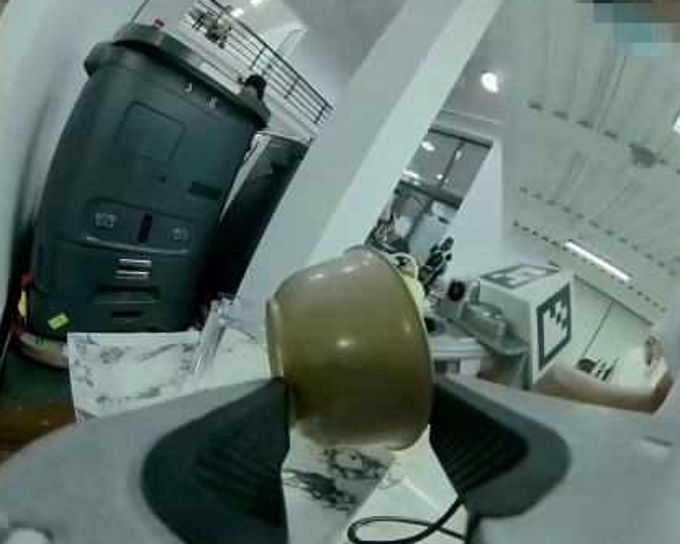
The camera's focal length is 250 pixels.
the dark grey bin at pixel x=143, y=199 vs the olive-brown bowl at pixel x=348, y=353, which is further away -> dark grey bin
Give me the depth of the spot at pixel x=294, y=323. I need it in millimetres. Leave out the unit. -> 91
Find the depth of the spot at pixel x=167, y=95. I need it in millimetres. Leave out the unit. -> 483
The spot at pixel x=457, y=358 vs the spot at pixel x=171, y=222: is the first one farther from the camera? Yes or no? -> No
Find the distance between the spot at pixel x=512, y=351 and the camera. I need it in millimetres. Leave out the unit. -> 125
